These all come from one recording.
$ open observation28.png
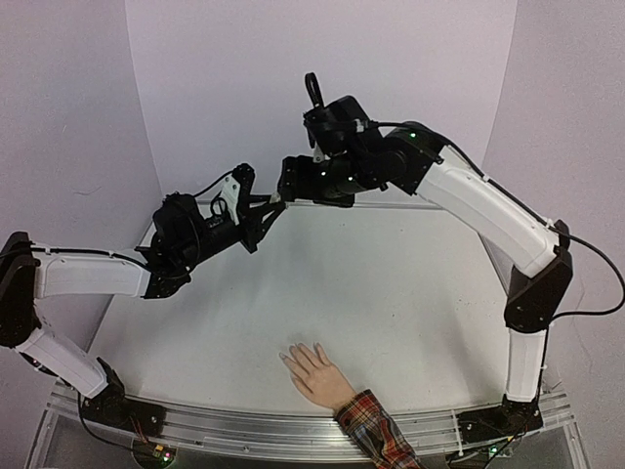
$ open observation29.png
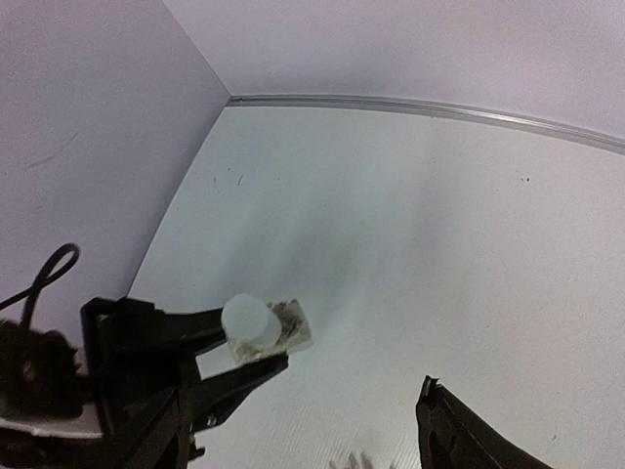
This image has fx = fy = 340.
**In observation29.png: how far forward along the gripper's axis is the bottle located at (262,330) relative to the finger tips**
approximately 4.8 cm

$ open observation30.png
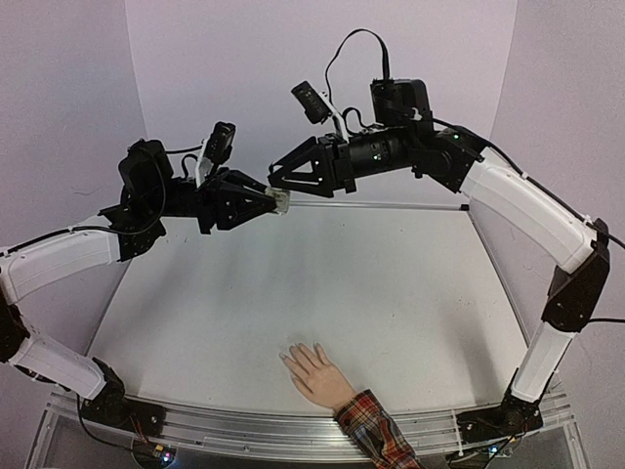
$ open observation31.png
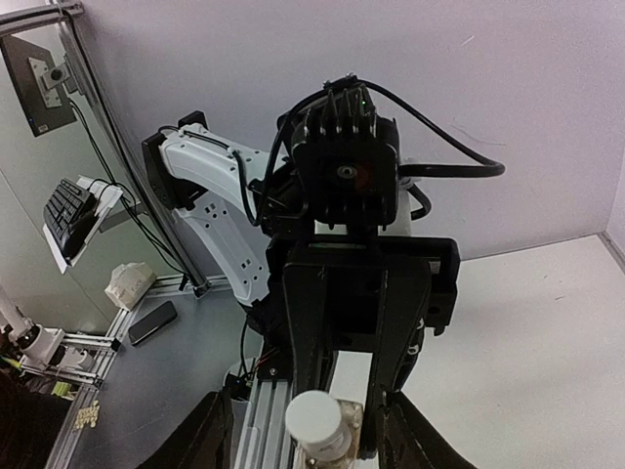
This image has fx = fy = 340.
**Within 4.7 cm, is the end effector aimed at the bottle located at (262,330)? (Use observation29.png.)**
yes

